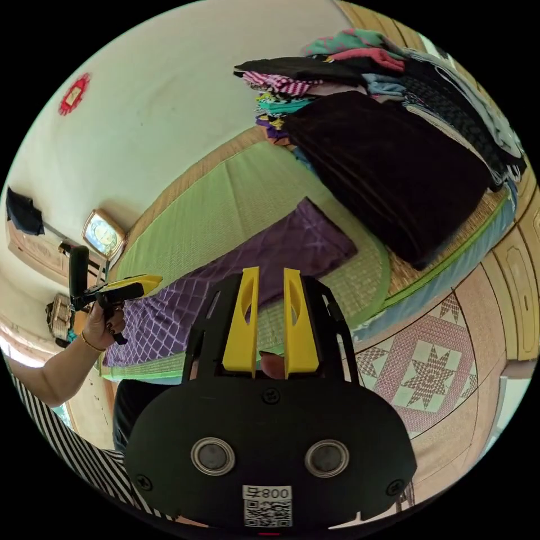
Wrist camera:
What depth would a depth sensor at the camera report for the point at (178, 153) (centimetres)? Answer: Maybe 55 cm.
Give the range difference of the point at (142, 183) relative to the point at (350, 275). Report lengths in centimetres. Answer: 38 cm behind.
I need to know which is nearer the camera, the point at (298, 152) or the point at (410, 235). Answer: Should be the point at (410, 235).
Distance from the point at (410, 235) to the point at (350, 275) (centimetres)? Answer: Estimated: 10 cm.
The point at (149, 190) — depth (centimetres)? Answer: Roughly 64 cm.
